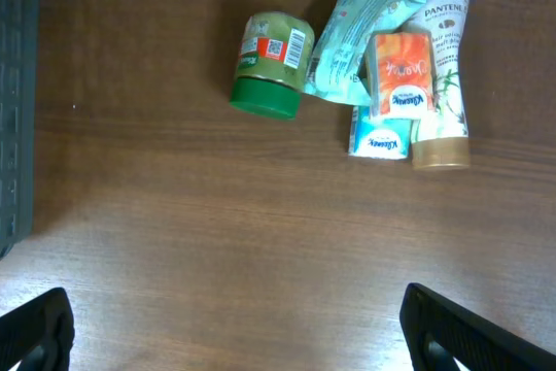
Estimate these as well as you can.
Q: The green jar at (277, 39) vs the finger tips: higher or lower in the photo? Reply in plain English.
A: In the photo, the green jar at (277, 39) appears higher than the finger tips.
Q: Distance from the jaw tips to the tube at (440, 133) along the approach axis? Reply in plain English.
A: Close to 22.7 centimetres.
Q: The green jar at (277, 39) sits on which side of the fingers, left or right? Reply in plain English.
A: That's right.
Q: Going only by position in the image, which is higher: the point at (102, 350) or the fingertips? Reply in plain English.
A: In the image, the fingertips appear higher than the point at (102, 350).
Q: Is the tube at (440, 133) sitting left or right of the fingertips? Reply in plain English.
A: Going by the photo, right.
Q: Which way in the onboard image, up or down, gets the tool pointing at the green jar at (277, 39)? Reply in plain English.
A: Should be up.
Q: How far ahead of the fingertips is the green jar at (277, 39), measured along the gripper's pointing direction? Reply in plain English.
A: Approx. 25.2 centimetres.
